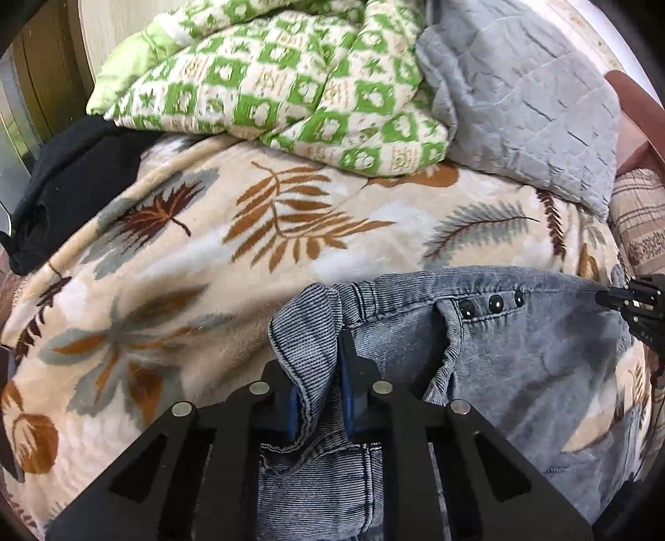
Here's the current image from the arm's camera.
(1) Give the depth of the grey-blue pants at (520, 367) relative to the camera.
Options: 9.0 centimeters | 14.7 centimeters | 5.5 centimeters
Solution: 14.7 centimeters
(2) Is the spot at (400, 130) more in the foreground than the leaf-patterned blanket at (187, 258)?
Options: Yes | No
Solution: No
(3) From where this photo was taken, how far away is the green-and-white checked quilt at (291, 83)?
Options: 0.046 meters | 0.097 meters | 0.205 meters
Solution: 0.205 meters
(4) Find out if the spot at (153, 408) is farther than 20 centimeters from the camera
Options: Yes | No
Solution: No
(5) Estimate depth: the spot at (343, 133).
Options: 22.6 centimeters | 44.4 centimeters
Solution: 22.6 centimeters
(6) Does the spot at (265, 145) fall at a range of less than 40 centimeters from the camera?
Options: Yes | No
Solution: Yes
